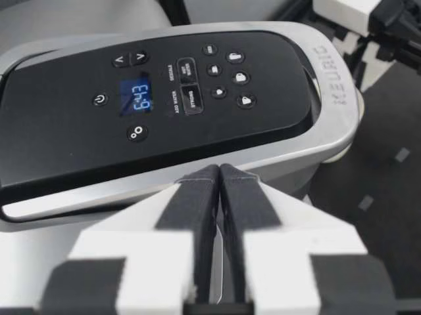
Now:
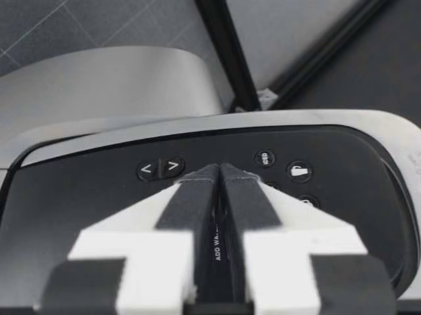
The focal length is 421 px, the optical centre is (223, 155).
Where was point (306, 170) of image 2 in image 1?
[240, 56]
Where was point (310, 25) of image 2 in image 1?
[249, 16]
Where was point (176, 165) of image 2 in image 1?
[143, 55]
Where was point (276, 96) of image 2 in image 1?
hidden
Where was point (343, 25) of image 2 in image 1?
[278, 18]
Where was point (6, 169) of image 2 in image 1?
[1, 75]
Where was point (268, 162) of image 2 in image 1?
[212, 51]
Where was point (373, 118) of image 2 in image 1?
[288, 26]
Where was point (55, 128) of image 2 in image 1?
[41, 44]
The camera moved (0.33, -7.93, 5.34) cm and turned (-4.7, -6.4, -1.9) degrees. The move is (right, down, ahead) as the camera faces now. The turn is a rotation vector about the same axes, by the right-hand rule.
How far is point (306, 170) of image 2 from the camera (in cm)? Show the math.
In image 1: (240, 56)
Lens distortion: small
Corrected for the turn = (240, 56) rotated by (4.7, 6.4, 1.9) degrees = (292, 19)
Shift in y = 19 - 170 = -151 px
Pixels from centre = 19 - 155 = -136 px
Depth = (focal length · move down - pixels from centre · move ahead) / shift = (421 · (-7.93) - (-136) · 5.34) / (-151) = (-3338.53 - (-726.24)) / (-151) = -2612.29 / (-151) = 17.3 cm
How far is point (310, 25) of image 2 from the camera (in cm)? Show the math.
In image 1: (249, 16)
Lens distortion: small
Corrected for the turn = (249, 16) rotated by (4.7, 6.4, 1.9) degrees = (304, -24)
Shift in y = -24 - 25 = -49 px
Pixels from centre = -24 - 155 = -179 px
Depth = (focal length · move down - pixels from centre · move ahead) / shift = (421 · (-7.93) - (-179) · 5.34) / (-49) = (-3338.53 - (-955.86)) / (-49) = -2382.67 / (-49) = 48.6 cm
